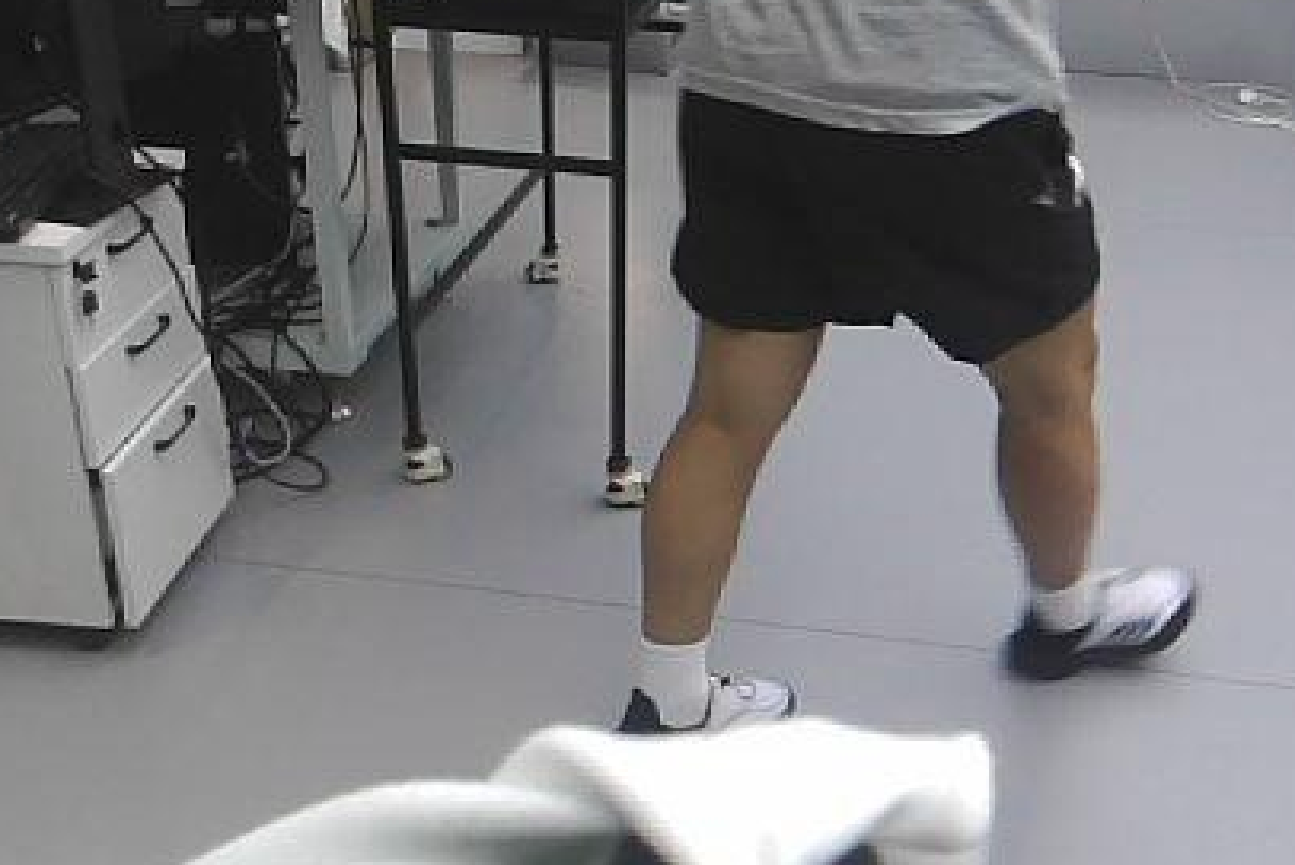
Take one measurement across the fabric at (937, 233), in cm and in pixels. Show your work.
Actual span ≈ 41.7 cm
Edge pixels: (684, 220), (1098, 242)
Span in the image = sqrt((1098 - 684)^2 + (242 - 220)^2) = 415 px
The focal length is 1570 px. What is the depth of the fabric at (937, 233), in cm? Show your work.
Distance from the camera = focal length * actual span / span in the image = 1570 * 41.7 / 415 = 157.8 cm
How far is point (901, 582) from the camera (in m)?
2.346
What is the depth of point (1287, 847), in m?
1.860
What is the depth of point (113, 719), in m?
2.052
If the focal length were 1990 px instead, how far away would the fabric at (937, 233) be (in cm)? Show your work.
Distance from the camera = focal length * actual span / span in the image = 1990 * 41.7 / 415 = 200.0 cm
